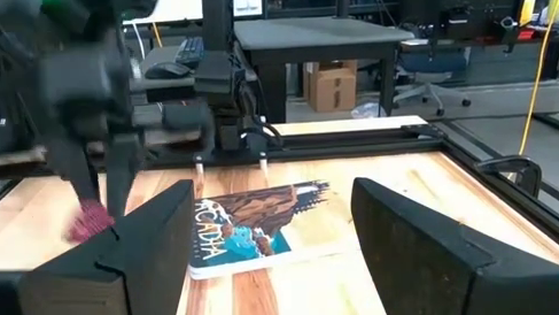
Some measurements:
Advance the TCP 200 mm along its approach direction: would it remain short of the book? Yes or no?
Yes.
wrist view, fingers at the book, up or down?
Shift down.
